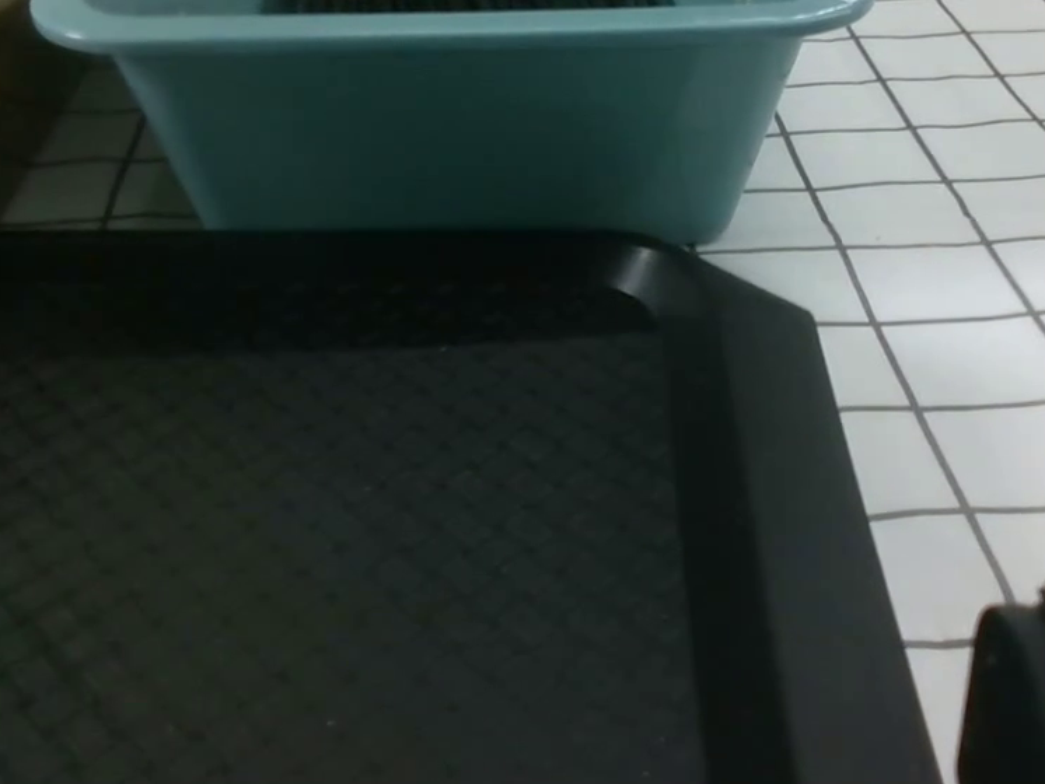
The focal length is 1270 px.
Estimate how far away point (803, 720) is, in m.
0.24
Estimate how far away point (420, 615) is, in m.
0.29
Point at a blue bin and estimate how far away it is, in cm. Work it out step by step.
Position in the image: (433, 122)
Endpoints: (55, 43), (800, 43)
Span in pixels = 800 - 55 = 745 px
Real span ≈ 19.7 cm
Distance = focal length · real span / span in pixels = 1270 · 19.7 / 745 = 33.6 cm
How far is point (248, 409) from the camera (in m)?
0.35
